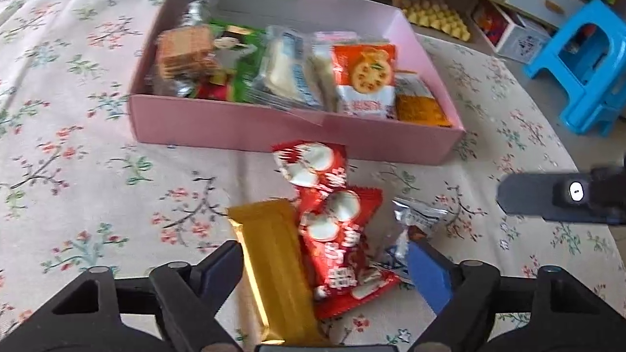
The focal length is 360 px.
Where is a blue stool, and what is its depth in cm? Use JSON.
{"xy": [599, 76], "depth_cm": 100.4}
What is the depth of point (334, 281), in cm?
19.5
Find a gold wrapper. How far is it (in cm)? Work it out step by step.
Location: (264, 227)
Edges: (250, 284), (303, 270)
Size in pixels = √((303 − 250)² + (284 − 270)²) = 55 px
Physical size ≈ 3.1 cm
Depth = focal length × physical size ÷ size in pixels = 360 × 3.1 ÷ 55 = 20.3 cm
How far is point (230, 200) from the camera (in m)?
0.23
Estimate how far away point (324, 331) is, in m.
0.19
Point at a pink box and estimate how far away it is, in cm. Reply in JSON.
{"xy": [248, 1], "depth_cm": 35.9}
